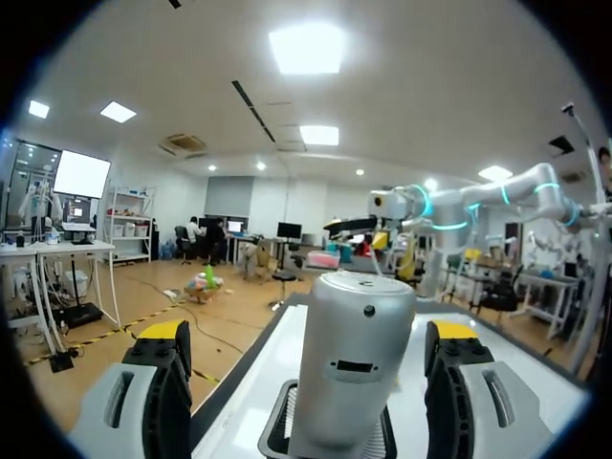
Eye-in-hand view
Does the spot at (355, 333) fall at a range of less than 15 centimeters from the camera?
yep
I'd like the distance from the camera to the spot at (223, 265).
Its depth is about 460.4 centimeters.
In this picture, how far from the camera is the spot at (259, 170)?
Roughly 491.1 centimeters from the viewpoint.
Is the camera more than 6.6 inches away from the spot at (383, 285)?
nope
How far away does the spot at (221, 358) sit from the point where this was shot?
Roughly 124.5 centimeters.
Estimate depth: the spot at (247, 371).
Around 25.2 centimeters.
